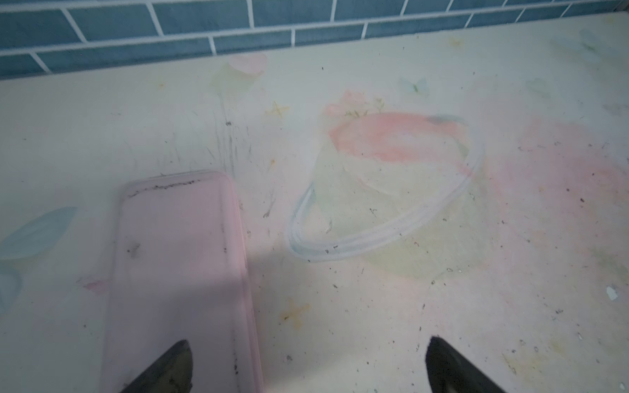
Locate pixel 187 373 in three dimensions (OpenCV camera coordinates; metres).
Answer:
(-0.047, 0.062, 0.084)

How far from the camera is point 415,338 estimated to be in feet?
0.606

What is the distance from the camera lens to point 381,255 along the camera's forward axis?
216 mm

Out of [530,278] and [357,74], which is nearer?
[530,278]

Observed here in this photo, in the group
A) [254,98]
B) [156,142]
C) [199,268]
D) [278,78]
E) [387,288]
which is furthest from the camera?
[278,78]

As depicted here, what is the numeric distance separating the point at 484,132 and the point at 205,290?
0.355 meters

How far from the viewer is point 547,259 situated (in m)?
0.231

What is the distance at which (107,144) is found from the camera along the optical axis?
250 millimetres

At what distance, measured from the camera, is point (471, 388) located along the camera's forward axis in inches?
2.57

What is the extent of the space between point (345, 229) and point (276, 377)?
0.403 feet

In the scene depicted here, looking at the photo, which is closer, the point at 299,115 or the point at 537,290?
the point at 537,290

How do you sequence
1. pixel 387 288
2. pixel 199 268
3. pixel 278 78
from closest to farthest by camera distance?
pixel 199 268, pixel 387 288, pixel 278 78

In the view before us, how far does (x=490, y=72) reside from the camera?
0.383 meters

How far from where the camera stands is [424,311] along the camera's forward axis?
195 mm

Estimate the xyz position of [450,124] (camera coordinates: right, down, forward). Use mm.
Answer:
(173, -84, 314)

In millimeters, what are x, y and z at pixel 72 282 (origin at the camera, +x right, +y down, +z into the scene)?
(-192, 63, 180)

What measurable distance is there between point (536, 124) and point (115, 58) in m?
0.574

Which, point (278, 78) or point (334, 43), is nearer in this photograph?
point (278, 78)

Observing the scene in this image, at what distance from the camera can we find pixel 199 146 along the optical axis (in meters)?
0.259

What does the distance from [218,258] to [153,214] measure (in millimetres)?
63

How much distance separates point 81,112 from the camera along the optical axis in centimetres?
26.9

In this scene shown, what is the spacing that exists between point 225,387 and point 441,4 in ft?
1.861

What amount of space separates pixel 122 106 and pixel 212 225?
211 millimetres
